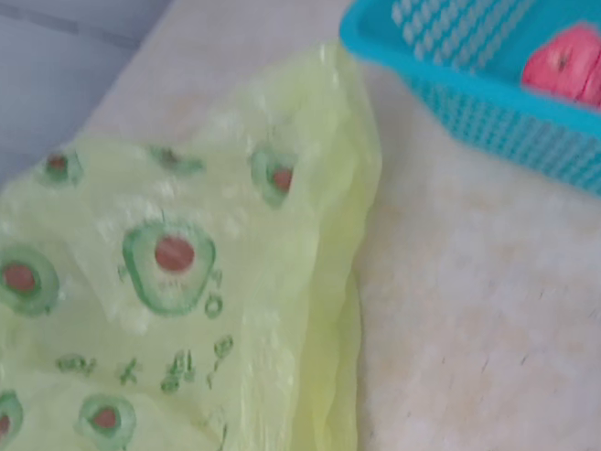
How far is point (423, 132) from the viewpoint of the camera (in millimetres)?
487

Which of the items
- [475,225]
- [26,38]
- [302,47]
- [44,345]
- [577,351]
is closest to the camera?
[577,351]

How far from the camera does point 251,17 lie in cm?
71.3

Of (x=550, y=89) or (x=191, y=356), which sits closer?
(x=550, y=89)

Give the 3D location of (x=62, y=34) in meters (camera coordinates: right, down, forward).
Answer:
(-0.221, -0.171, 0.798)

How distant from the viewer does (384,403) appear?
376 millimetres

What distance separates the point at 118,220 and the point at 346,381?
21.1 centimetres

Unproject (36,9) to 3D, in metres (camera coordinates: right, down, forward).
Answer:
(-0.237, -0.187, 0.783)

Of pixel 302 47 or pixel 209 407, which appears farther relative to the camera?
pixel 302 47

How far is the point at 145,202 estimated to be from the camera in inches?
19.83

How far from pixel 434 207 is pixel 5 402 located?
0.298 metres

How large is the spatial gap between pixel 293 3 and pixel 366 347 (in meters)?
0.395

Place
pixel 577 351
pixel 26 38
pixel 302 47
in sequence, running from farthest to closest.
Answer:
pixel 26 38 > pixel 302 47 > pixel 577 351

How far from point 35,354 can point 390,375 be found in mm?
242

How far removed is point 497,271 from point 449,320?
43 millimetres

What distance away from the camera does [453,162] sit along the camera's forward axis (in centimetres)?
45.4

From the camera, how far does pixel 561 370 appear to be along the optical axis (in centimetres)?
32.2

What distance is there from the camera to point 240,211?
1.625ft

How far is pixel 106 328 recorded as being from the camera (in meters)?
0.504

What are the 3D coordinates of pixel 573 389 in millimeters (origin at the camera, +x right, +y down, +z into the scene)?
(147, 83, 312)

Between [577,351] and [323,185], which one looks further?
[323,185]

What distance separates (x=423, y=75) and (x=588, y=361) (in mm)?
178

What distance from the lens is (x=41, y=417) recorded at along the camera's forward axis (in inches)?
17.82
